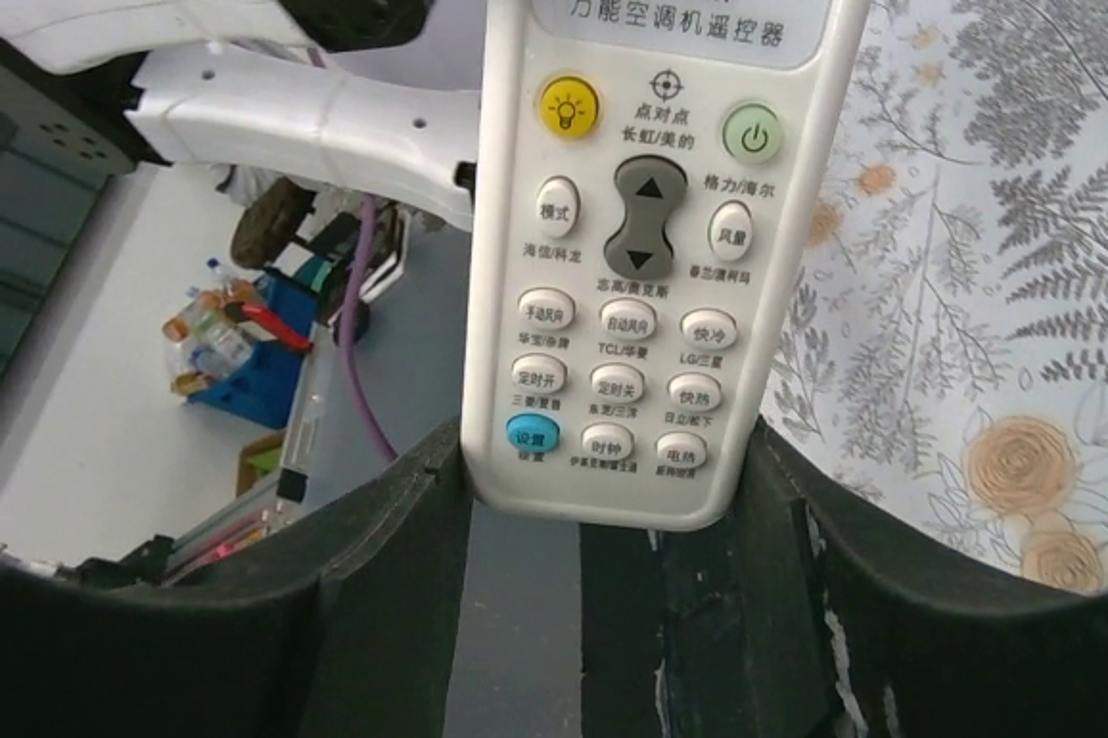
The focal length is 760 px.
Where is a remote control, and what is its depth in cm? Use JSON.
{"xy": [679, 10], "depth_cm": 9.4}
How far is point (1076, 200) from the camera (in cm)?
31.8
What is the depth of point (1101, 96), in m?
0.331
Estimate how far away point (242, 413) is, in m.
2.255
